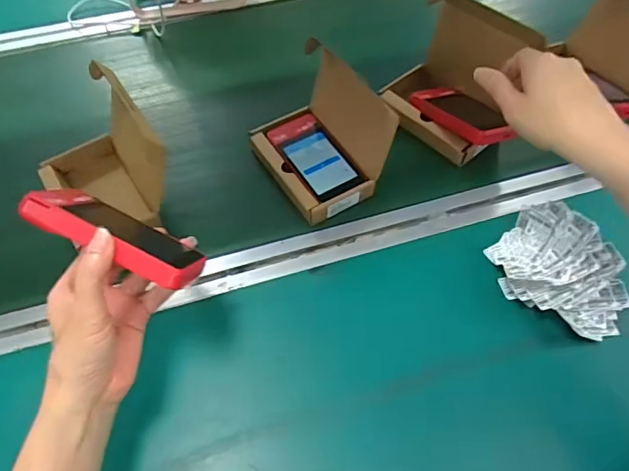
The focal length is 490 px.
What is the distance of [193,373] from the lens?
0.43 metres

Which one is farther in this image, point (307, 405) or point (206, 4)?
point (206, 4)

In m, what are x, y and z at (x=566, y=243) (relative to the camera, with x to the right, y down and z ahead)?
(0.219, 0.007, 0.429)

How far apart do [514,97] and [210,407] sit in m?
0.36

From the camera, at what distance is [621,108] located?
0.57m

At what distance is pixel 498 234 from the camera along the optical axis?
1.599 feet

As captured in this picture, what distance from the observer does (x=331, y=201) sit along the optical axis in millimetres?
504

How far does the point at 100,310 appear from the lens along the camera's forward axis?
32.1cm

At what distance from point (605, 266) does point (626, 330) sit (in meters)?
0.07

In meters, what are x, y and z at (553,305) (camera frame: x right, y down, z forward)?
(0.209, 0.062, 0.431)

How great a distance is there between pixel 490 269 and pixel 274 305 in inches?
8.60

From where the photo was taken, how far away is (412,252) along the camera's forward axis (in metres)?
0.51

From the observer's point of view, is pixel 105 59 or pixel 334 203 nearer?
pixel 334 203

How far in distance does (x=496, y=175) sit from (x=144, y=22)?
1.772 ft

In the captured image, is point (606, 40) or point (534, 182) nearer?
point (534, 182)

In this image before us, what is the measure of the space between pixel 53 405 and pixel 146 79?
55.4cm

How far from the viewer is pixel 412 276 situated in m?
0.51

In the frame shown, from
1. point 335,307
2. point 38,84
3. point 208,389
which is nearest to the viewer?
point 208,389

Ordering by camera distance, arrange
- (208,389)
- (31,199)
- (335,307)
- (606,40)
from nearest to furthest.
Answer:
(31,199), (208,389), (335,307), (606,40)

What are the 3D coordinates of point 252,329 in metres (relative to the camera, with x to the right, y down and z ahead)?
(-0.059, 0.089, 0.466)

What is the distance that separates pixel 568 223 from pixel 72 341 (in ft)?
1.31

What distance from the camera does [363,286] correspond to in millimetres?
504

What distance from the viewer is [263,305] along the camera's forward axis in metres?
0.47
